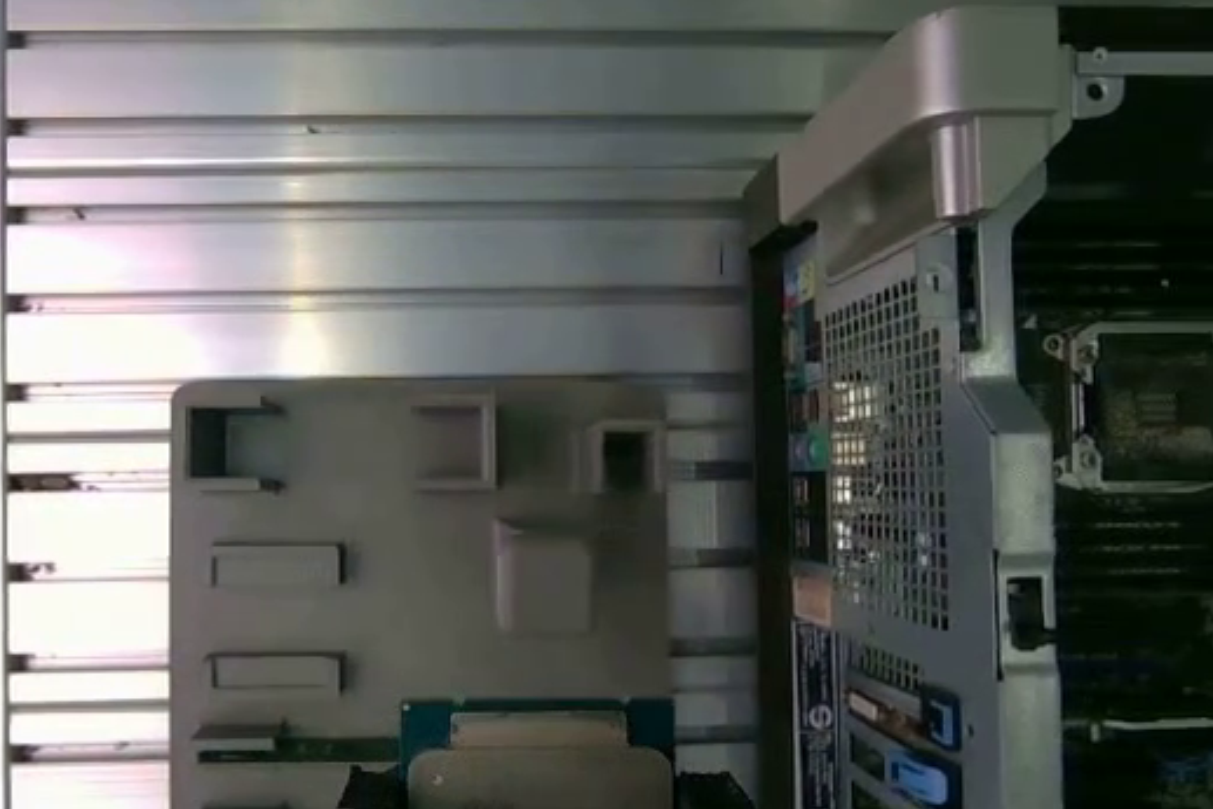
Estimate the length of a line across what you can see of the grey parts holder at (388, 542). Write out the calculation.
Real span ≈ 21.6 cm
Edges: (173, 621), (665, 618)
Span in pixels = √((665 − 173)² + (621 − 618)²) = 492 px
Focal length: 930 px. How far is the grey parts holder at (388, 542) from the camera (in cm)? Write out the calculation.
Depth = focal length × real span ÷ span in pixels = 930 × 21.6 ÷ 492 = 40.8 cm
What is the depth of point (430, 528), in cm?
40.7
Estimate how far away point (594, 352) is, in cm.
41.8
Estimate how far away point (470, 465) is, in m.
0.408
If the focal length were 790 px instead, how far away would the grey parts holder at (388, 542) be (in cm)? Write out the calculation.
Depth = focal length × real span ÷ span in pixels = 790 × 21.6 ÷ 492 = 34.7 cm
